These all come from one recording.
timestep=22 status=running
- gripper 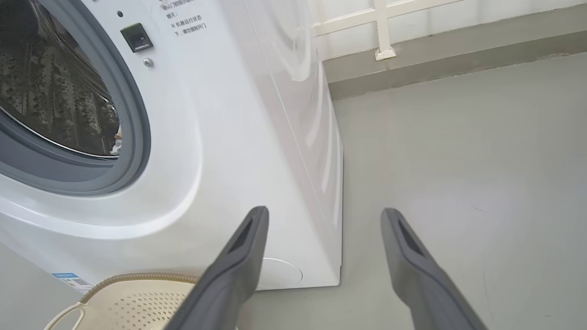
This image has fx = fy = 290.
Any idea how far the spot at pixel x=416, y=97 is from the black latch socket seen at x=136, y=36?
Just about 31.8 in.
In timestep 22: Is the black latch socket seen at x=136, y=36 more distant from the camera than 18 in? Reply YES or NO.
NO
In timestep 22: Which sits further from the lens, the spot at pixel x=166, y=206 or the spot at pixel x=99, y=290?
The more distant is the spot at pixel x=99, y=290.
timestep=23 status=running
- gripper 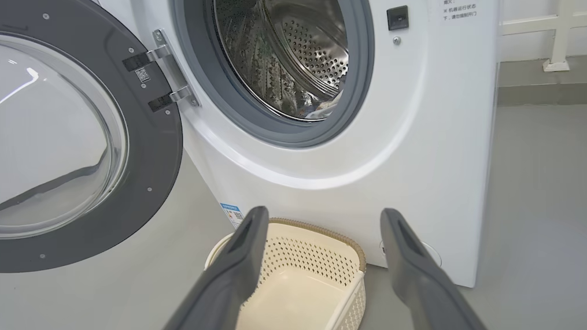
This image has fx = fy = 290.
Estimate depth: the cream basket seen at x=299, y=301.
About 22.2 in from the camera.
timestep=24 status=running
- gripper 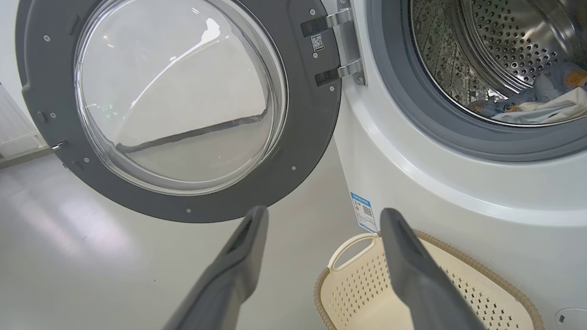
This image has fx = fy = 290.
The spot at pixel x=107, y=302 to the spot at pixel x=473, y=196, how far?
About 37.2 in apart.
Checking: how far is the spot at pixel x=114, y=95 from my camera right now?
15.1 in.
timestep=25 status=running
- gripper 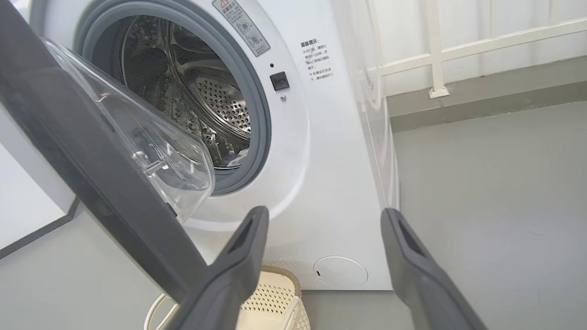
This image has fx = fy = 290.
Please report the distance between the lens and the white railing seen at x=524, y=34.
Somewhere near 35.0 in.
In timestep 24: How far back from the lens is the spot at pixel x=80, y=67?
The camera is 15.1 in from the spot at pixel x=80, y=67.
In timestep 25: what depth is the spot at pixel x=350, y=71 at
About 13.3 in.
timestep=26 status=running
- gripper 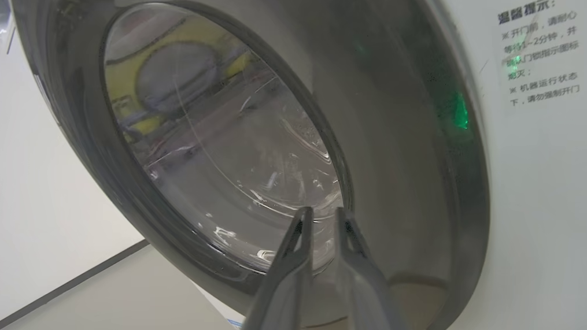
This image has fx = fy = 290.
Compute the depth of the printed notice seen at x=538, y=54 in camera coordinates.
The depth is 4.1 in.
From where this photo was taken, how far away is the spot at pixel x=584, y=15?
Roughly 3.6 in.
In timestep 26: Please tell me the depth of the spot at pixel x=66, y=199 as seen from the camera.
Approximately 55.7 in.
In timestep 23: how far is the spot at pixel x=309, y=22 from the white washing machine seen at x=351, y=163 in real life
approx 17.1 in
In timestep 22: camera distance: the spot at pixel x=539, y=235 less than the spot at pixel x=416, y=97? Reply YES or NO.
YES
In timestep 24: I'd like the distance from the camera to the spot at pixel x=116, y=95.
Roughly 15.1 in.
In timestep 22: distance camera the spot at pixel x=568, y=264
About 14.9 in.
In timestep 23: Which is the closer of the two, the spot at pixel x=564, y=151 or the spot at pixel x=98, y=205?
The spot at pixel x=98, y=205 sits closer.
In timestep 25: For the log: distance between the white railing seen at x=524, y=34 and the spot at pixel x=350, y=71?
~38.0 in
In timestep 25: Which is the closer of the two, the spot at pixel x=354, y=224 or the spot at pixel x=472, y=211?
Looks like the spot at pixel x=354, y=224.
